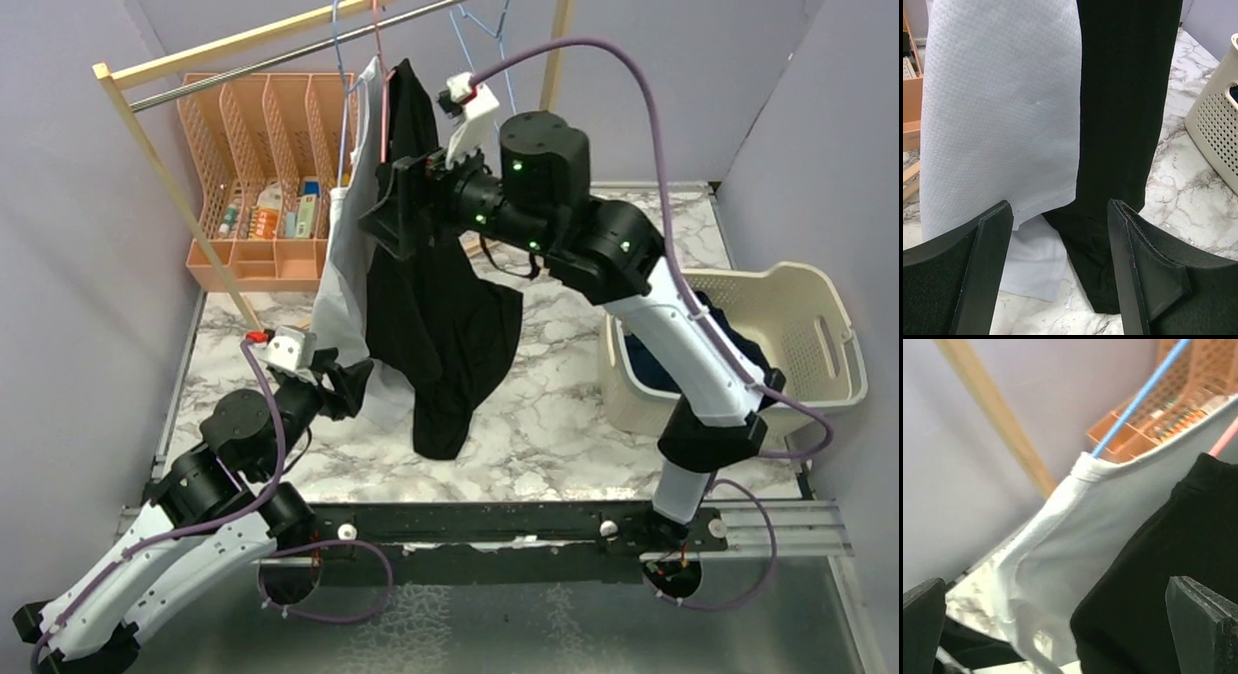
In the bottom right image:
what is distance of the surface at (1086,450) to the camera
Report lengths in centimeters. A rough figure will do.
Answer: approx. 82cm
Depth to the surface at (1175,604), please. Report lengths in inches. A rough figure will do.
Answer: approx. 5in
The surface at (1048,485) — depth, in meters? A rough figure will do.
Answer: approx. 0.52m
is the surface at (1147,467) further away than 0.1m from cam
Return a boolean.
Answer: true
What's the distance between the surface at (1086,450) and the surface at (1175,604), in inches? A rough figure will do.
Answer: approx. 27in
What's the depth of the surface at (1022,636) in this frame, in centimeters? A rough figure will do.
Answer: approx. 28cm
